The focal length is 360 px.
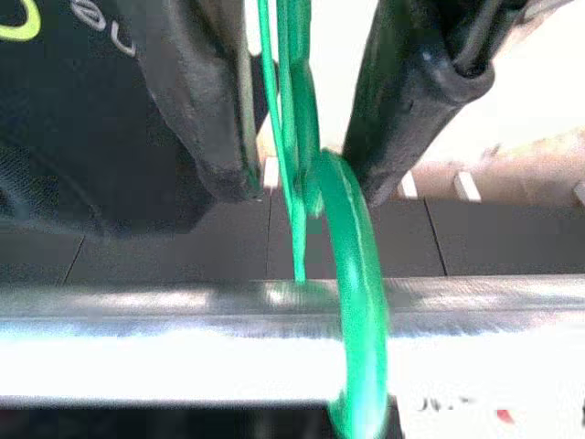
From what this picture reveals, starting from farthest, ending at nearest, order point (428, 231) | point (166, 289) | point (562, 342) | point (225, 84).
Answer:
point (428, 231), point (166, 289), point (562, 342), point (225, 84)

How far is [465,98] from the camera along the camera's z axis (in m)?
0.072

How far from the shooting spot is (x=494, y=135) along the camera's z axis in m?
0.996

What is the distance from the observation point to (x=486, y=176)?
3.628 ft

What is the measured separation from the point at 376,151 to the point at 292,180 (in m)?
0.034

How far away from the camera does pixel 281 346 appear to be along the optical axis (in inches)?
3.62

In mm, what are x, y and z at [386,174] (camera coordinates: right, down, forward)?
(20, -11, 78)

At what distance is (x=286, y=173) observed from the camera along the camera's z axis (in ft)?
0.306

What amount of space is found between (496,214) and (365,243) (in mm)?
964

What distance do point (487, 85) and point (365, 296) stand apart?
0.045 meters

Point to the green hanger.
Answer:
(352, 303)

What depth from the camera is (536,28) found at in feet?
2.559

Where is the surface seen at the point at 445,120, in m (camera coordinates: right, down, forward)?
(0.031, -0.021, 0.074)

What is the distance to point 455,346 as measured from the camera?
8.5cm

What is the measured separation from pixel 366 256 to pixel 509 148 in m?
1.153

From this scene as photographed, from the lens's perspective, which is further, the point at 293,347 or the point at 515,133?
the point at 515,133

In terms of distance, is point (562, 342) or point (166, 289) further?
point (166, 289)

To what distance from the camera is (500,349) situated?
0.282ft
